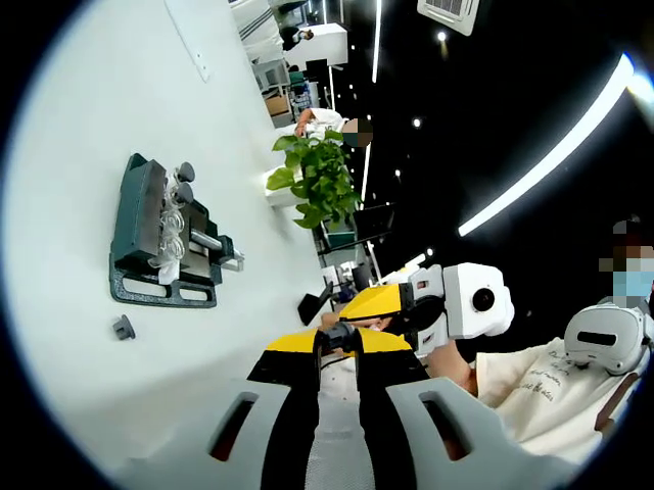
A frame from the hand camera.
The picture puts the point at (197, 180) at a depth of 26.3cm.
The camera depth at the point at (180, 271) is 17.3cm.
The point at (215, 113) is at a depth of 33.8cm.
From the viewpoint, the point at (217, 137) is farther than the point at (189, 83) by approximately 11.6cm.
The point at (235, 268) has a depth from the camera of 32.9cm.
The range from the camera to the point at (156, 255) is 11.7cm.
